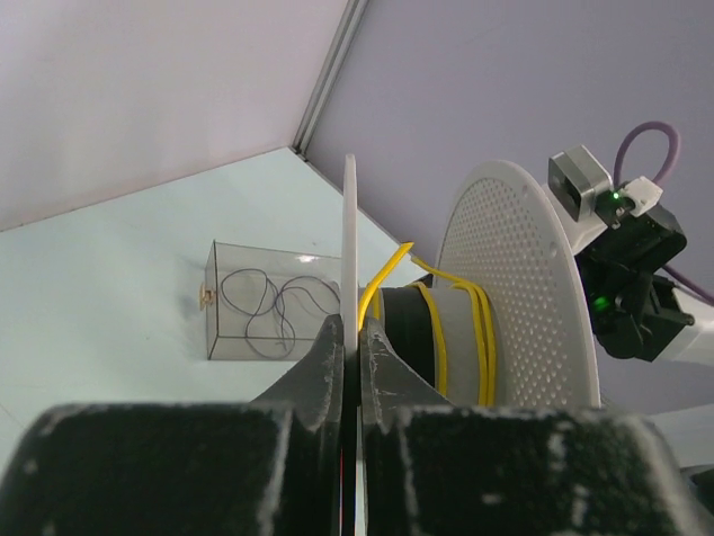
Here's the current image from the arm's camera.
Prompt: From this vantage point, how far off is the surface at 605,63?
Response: 65.9 cm

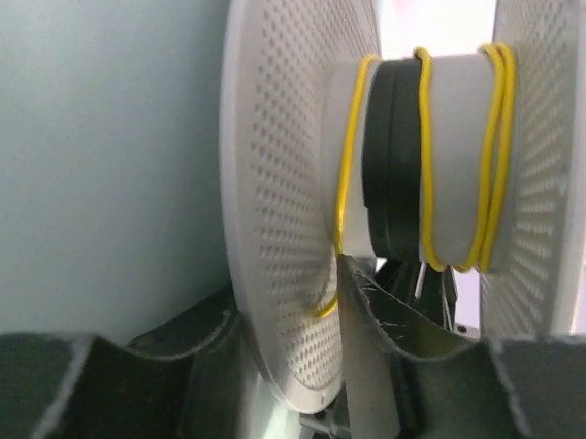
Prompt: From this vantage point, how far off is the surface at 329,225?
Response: 16.7 cm

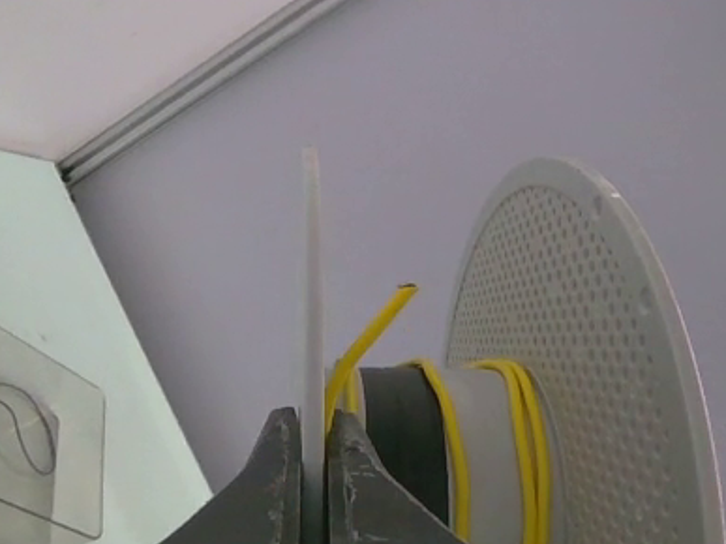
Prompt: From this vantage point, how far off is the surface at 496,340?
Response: 21.3 cm

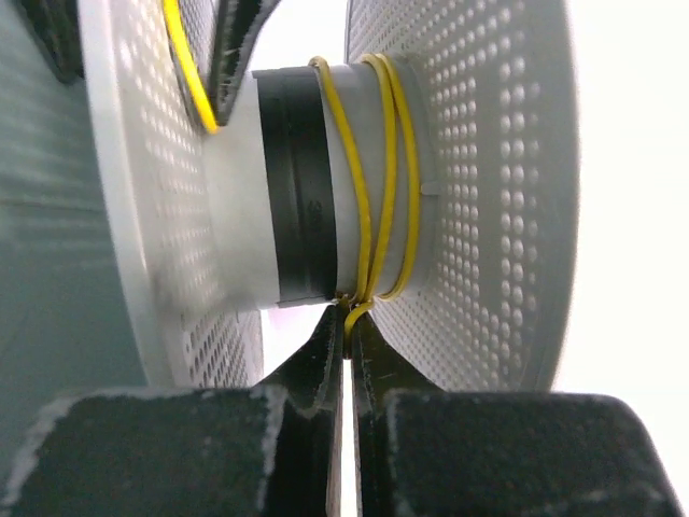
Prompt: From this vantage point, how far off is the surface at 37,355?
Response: 8.1 cm

